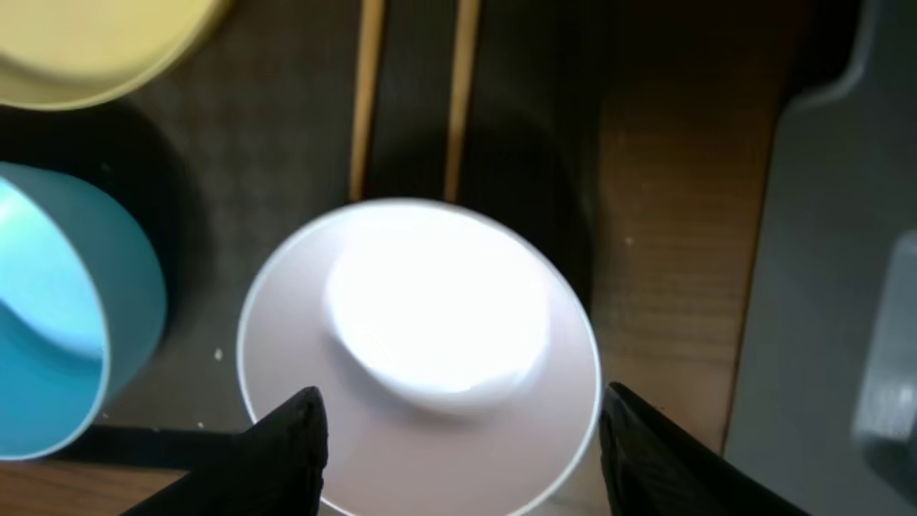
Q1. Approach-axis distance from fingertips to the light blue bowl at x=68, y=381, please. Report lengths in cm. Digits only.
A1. 9.7

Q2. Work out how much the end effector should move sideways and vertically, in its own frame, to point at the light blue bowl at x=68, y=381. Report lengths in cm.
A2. left 18.0; down 7.1

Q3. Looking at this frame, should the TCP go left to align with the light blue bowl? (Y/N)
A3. Y

